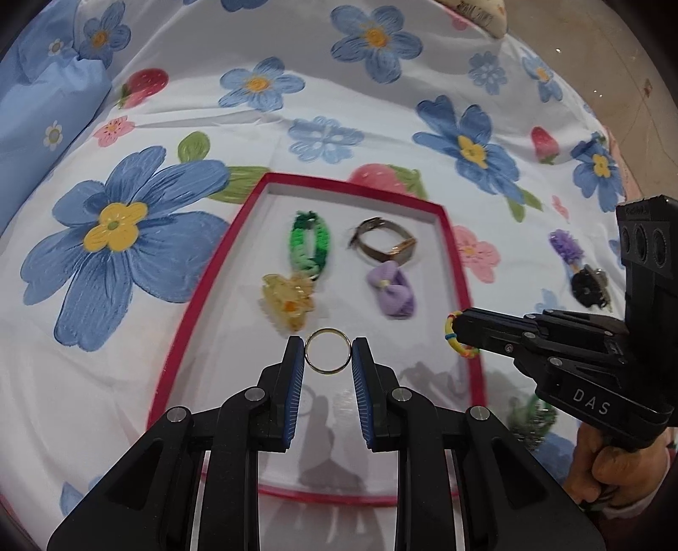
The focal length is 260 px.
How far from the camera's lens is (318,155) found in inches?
13.62

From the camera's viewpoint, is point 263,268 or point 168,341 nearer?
point 168,341

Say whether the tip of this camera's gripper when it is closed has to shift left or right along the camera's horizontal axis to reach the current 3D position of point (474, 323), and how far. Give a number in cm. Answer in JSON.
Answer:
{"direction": "right", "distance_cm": 8.4}

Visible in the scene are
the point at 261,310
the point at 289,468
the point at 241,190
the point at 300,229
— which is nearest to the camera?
the point at 289,468

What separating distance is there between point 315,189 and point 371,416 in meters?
0.261

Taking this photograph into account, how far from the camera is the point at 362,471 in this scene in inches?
5.32

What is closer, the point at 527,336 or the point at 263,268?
the point at 527,336

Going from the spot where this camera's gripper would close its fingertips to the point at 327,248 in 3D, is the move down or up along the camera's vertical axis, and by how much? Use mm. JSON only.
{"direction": "up", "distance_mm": 63}

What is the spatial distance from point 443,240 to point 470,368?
14.5 centimetres

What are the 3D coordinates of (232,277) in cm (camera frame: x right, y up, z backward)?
(-7.9, 0.1, -21.0)

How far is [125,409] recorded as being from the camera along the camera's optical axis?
12.4 cm

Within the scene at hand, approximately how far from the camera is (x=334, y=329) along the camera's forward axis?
0.182m

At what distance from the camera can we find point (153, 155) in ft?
0.894

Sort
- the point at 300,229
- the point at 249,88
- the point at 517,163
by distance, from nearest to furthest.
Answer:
the point at 300,229
the point at 249,88
the point at 517,163

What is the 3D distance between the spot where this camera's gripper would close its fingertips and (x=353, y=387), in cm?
6.2

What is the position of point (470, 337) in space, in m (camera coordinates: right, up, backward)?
(0.082, -0.033, -0.130)

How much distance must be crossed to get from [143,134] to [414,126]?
1.538 feet

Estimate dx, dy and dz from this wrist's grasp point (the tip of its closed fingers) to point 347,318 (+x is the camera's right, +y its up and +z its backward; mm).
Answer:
(17, 4, -76)

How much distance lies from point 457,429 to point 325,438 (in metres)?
0.110

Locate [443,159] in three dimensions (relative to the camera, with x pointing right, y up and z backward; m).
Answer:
(0.199, 0.204, -0.380)

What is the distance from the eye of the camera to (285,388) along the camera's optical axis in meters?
0.083

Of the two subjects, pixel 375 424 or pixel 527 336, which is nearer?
pixel 375 424

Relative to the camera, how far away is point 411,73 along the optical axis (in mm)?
361

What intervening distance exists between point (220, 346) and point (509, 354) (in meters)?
0.186

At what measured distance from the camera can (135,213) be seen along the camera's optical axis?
0.224m

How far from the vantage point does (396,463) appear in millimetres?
139

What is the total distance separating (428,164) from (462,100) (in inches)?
9.52
